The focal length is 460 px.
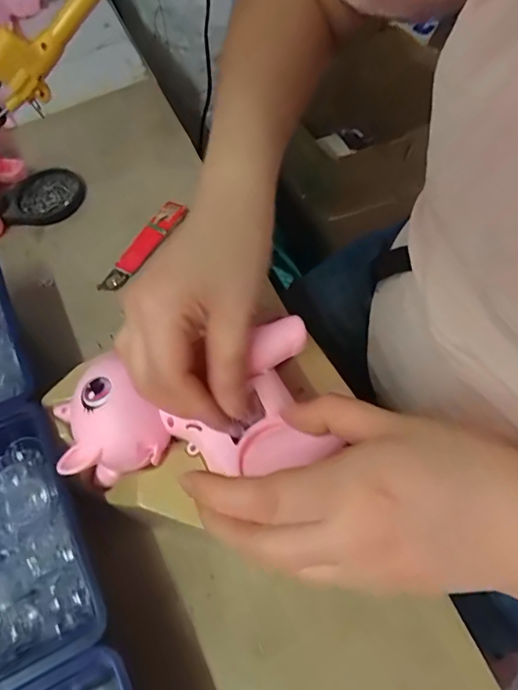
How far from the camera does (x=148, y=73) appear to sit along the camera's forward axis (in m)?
0.519

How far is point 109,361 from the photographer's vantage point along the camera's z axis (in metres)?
0.266

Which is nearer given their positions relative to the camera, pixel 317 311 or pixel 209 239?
pixel 209 239

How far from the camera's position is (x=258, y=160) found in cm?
26.0

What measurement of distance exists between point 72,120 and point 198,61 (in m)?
0.350

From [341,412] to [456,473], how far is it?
5.1cm

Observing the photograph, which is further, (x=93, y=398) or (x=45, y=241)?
(x=45, y=241)

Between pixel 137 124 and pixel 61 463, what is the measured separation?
0.392 meters

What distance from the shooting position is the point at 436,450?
0.621ft

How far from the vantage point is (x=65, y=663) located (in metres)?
0.216

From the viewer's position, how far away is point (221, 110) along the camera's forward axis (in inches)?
11.49

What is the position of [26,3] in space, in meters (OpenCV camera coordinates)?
(-0.309, -0.453, 0.580)

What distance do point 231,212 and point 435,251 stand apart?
13.7cm

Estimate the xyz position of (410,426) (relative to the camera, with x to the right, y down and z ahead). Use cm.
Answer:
(6.2, 3.4, 19.9)

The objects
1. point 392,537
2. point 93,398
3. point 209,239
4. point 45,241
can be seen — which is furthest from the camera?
point 45,241

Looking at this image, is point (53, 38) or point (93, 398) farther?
point (53, 38)

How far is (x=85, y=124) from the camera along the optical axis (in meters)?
0.493

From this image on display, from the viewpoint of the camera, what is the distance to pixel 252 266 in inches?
9.07

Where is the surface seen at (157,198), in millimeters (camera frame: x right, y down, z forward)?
(-103, -145, 449)

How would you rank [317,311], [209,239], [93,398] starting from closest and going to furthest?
[209,239], [93,398], [317,311]

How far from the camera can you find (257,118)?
0.282 m

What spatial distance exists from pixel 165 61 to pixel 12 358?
679 mm
